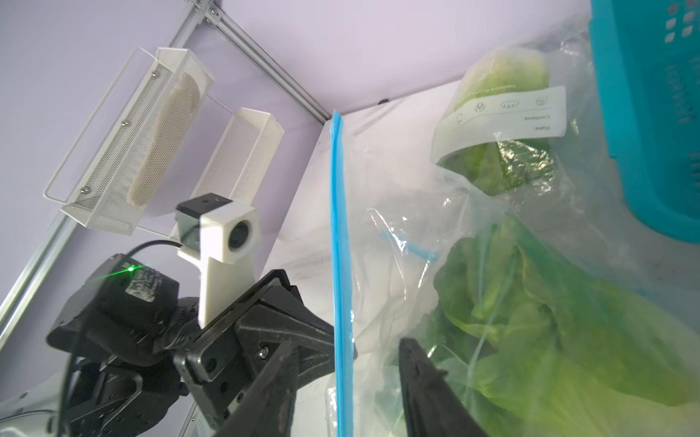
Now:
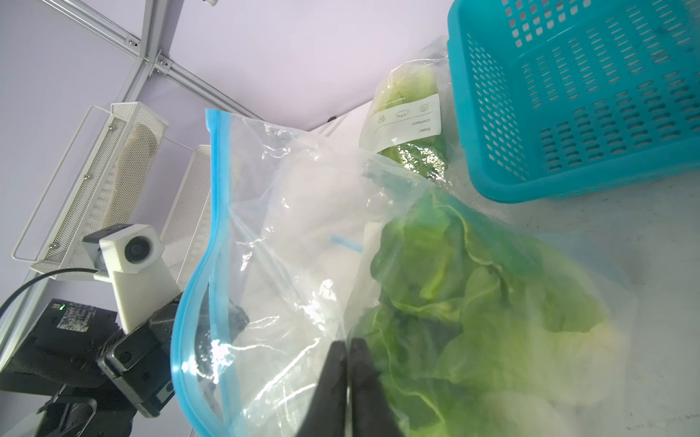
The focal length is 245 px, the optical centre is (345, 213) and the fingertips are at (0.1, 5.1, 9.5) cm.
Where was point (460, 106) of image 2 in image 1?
[611, 107]
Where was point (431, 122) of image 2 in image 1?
[552, 120]
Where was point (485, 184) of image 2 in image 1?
[650, 208]
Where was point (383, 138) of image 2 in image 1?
[481, 130]
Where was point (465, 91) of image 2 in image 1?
[623, 90]
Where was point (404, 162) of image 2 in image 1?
[504, 163]
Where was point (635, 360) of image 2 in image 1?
out of view
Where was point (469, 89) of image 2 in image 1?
[629, 89]
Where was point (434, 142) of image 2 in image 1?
[553, 145]
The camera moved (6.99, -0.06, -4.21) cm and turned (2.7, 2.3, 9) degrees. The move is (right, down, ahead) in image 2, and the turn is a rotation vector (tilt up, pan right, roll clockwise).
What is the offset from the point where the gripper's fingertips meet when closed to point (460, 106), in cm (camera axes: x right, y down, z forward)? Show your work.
In image 1: (611, 107)
Lens distortion: small
Without the rotation = (611, 107) rotated by (-2.7, -2.3, -9) degrees = (568, 87)
Parallax in x = 568 - 460 = 108 px
Pixels from centre = 568 - 345 = 223 px
Depth = (focal length * move right - pixels from centre * move ahead) / parallax = (245 * 6.99 - 223 * (-4.21)) / 108 = (1712.55 - (-938.83)) / 108 = 2651.38 / 108 = 24.5 cm
Right of the camera: about 11.5 cm
Down from the camera: about -10.0 cm
From the fingertips = (right, down, depth) - fingertips = (11.5, -10.0, 24.5) - (0.1, 5.1, 9.5) = (11.4, -15.1, 15.0) cm
Between the fingers? no
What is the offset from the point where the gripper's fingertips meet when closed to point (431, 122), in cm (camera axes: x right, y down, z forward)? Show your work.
In image 1: (552, 120)
Lens distortion: small
Without the rotation = (552, 120) rotated by (-2.7, -2.3, -9) degrees = (517, 107)
Parallax in x = 517 - 431 = 86 px
Pixels from centre = 517 - 345 = 172 px
Depth = (focal length * move right - pixels from centre * move ahead) / parallax = (245 * 6.99 - 172 * (-4.21)) / 86 = (1712.55 - (-724.12)) / 86 = 2436.67 / 86 = 28.3 cm
Right of the camera: about 9.9 cm
Down from the camera: about -9.8 cm
From the fingertips = (right, down, depth) - fingertips = (9.9, -9.8, 28.3) - (0.1, 5.1, 9.5) = (9.8, -14.9, 18.8) cm
Between the fingers? no
